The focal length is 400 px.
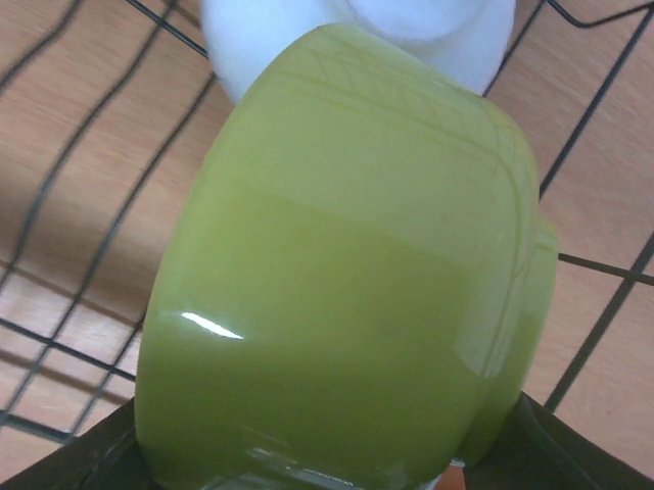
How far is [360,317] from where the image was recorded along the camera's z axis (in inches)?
2.41

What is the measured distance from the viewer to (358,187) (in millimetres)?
63

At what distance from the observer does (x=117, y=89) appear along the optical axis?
16.9 centimetres

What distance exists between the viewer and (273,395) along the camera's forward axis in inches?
2.39

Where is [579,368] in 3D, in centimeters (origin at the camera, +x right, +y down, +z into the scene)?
(17.5, 8.6, 27.2)

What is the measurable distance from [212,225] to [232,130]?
0.016 metres

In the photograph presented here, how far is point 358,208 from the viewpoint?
6.3 centimetres

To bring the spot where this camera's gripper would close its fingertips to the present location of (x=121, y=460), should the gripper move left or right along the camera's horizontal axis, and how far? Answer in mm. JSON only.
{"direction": "left", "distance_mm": 32}

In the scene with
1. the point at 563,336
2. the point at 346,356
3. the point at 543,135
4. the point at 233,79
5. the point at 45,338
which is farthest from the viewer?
the point at 563,336

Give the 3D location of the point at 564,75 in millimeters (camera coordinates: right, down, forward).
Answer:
(138, -96, 227)

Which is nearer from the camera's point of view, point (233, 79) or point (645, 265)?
point (233, 79)

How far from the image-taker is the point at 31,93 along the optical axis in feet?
0.530

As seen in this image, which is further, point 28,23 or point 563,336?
point 563,336

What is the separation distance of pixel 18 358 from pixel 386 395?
0.188m

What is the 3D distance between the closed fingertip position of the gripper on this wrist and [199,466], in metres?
0.035

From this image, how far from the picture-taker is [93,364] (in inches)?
7.33

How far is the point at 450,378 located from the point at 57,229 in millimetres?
176

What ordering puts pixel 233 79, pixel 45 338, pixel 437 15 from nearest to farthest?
pixel 437 15 < pixel 233 79 < pixel 45 338

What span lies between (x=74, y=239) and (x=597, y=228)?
0.967 feet

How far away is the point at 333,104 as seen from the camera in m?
0.066

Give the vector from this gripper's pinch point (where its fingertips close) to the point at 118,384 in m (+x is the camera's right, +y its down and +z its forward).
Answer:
(-0.099, 0.034, 0.095)

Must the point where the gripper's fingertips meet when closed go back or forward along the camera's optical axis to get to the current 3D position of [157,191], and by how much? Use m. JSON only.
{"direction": "forward", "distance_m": 0.085}

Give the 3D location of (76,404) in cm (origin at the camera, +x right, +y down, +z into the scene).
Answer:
(-11.7, 7.7, 18.7)

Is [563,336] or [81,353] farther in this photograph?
[563,336]

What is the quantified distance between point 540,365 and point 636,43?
206 millimetres

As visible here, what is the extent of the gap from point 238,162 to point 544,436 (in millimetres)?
67

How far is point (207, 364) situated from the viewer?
0.060 meters
